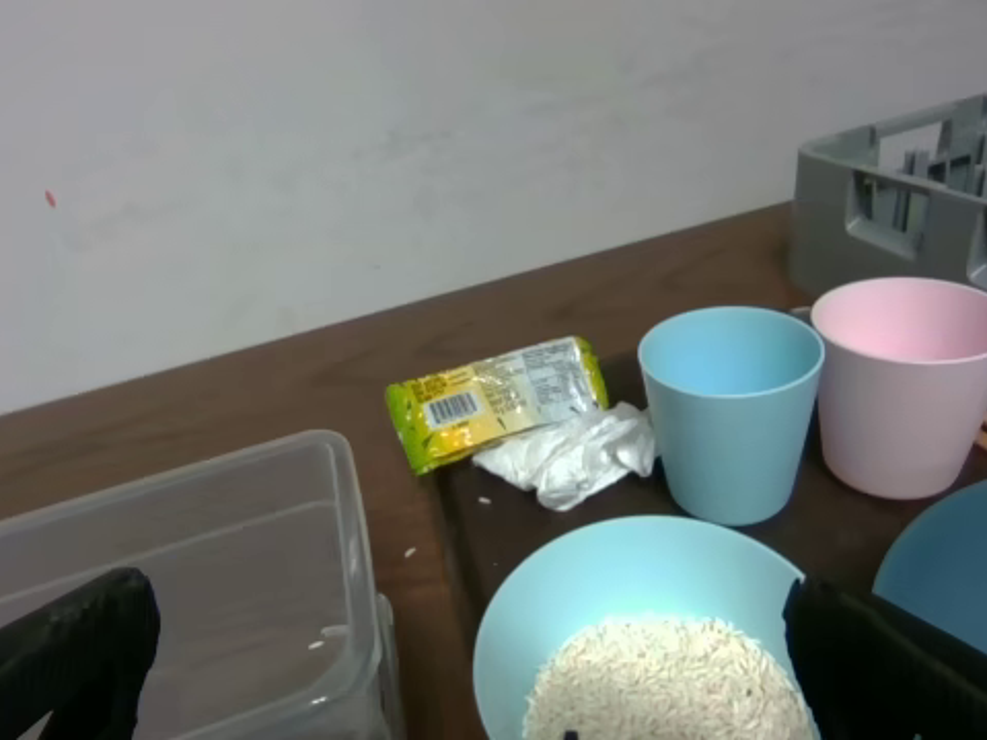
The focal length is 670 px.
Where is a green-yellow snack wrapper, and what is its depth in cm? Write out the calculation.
Position in the image: (525, 389)
Endpoints: (397, 432), (598, 374)
Apparent size = sqrt((598 - 397)^2 + (432 - 374)^2) = 209 px
Actual size ≈ 12.6 cm
Distance = focal length * actual size / apparent size = 670 * 12.6 / 209 = 40.4 cm
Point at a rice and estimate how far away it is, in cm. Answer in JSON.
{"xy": [659, 677], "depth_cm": 24.1}
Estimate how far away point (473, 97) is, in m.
0.546
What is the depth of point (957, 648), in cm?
7.0
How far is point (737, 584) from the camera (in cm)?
24.6
